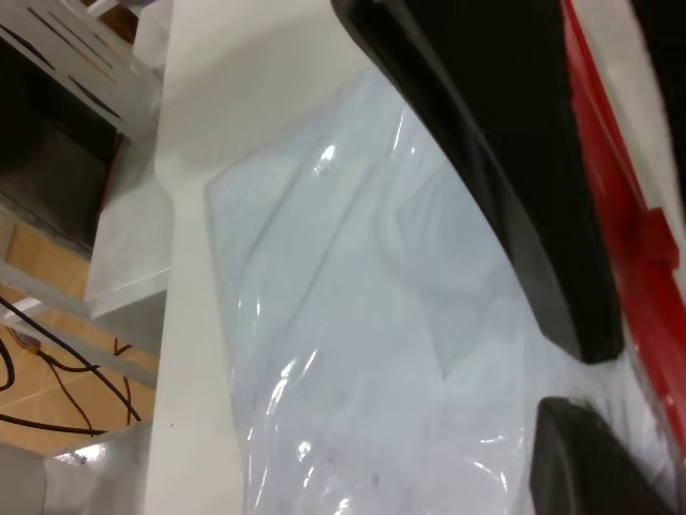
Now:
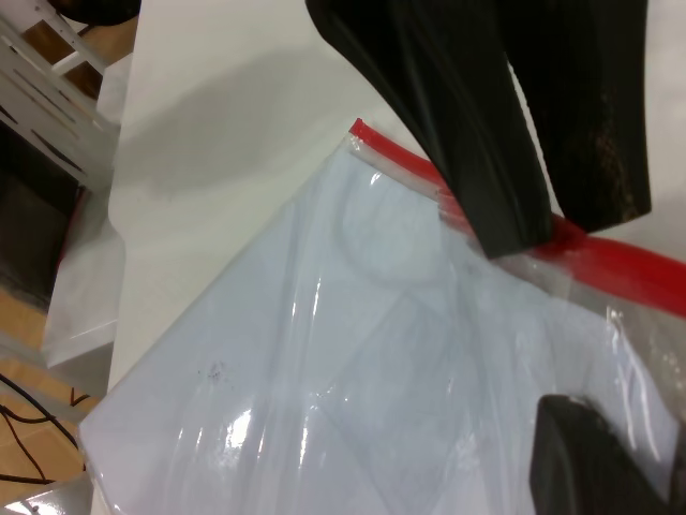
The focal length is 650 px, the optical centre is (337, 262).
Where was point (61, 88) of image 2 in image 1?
[97, 31]
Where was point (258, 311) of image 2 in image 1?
[320, 279]
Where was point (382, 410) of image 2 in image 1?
[464, 396]
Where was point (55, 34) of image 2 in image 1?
out of view
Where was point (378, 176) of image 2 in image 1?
hidden
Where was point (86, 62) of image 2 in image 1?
[121, 4]
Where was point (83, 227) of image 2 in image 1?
[122, 176]
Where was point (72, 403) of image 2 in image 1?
[115, 353]
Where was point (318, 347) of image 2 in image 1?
[389, 321]
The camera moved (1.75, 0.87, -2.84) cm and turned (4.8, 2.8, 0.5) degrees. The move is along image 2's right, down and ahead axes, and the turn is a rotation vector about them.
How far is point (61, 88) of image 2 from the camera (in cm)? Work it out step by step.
Same point in image 1: (97, 31)
Lens distortion: small
Corrected for the turn = (97, 31) rotated by (-4.8, -2.8, -0.5) degrees = (65, 89)
Shift in x = 65 - 61 = 4 px, too small to triangulate
Estimated depth ≈ 104.6 cm
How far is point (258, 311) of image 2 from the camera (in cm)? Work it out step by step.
Same point in image 1: (320, 279)
Lens distortion: small
Corrected for the turn = (320, 279) rotated by (-4.8, -2.8, -0.5) degrees = (288, 334)
Shift in x = 288 - 258 = 30 px
Pixels from centre = 288 - 337 = -49 px
Depth = (focal length · move right - pixels from centre · move ahead) / shift = (650 · 1.75 - (-49) · (-2.84)) / 30 = (1137.5 - 139.16) / 30 = 998.34 / 30 = 33.3 cm
